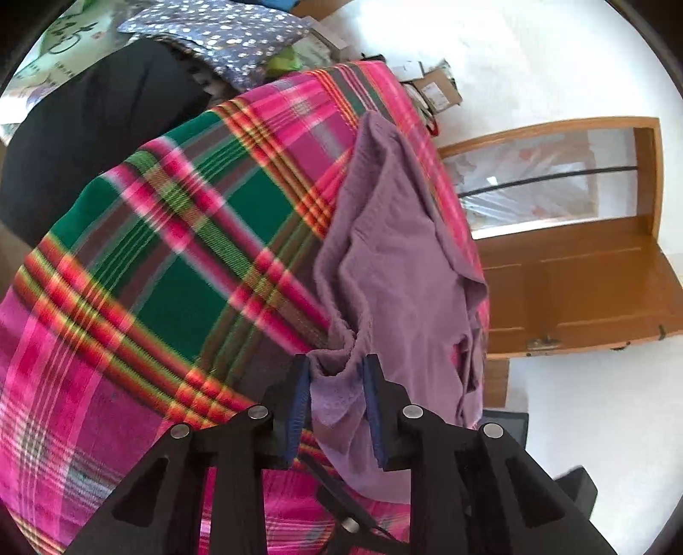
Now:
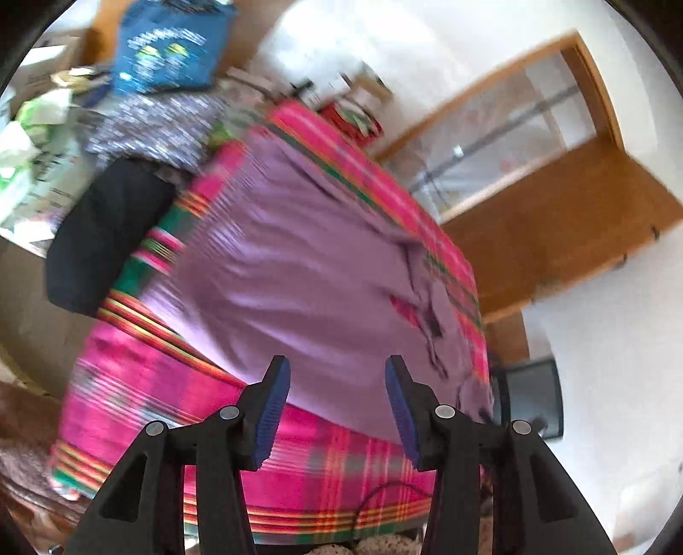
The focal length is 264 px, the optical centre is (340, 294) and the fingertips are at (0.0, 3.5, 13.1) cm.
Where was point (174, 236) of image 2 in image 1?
[184, 154]
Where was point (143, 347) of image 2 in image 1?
[71, 361]
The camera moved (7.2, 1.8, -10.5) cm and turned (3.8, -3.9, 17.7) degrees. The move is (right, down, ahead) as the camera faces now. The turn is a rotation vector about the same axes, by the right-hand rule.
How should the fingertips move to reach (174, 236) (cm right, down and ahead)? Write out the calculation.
Match in image 1: (184, 154)
Lens distortion: too large to triangulate
Depth: about 21.9 cm
Right of the camera: about -16.4 cm
Down from the camera: about -5.7 cm
Offset = (right, down, depth) - fingertips = (-16.4, -5.7, 21.9) - (0.0, 3.5, 13.1) = (-16.4, -9.2, 8.8) cm
Between the fingers? no
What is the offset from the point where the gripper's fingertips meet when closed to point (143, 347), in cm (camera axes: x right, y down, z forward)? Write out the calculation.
Match in image 1: (71, 361)
Lens distortion: too large to triangulate
Depth: about 16.9 cm
Right of the camera: about -16.3 cm
Down from the camera: about 4.4 cm
Offset = (right, down, depth) - fingertips = (-16.3, 4.4, 16.9) - (0.0, 3.5, 13.1) = (-16.3, 0.9, 3.8) cm
Between the fingers? no
